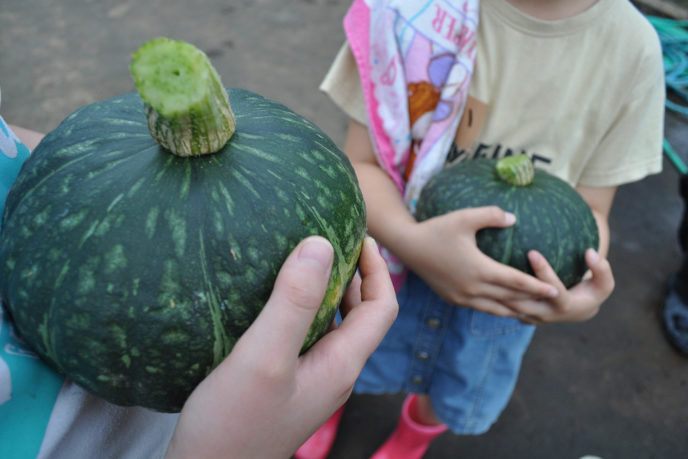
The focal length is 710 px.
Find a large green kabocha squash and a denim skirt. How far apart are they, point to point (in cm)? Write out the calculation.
Large green kabocha squash: pixel (530, 205), depth ≈ 58.3 cm
Denim skirt: pixel (448, 359), depth ≈ 72.0 cm
Difference across the image ≈ 15.8 cm
Depth difference = 72.0 - 58.3 = 13.7 cm
Distance = √(difference across the image² + depth difference²) = √(15.8² + 13.7²) = 20.9 cm
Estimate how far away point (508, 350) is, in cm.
71.1
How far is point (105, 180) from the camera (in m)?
0.384
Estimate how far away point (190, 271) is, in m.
0.374
